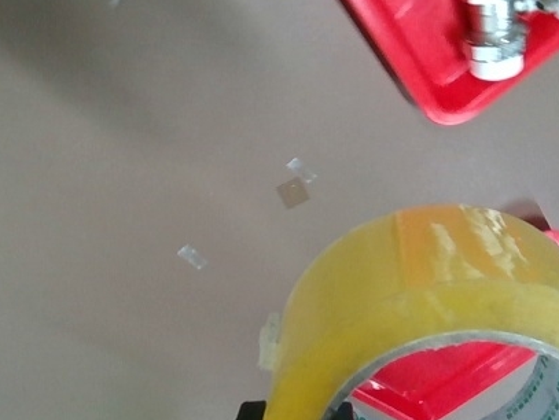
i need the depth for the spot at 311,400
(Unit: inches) 5.3 in
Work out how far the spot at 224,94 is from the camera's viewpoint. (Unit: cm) 41.7 cm
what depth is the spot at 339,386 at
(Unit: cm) 13.2 cm
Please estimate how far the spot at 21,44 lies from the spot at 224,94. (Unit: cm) 13.7 cm
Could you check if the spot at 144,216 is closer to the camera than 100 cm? Yes
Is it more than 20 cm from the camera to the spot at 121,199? Yes
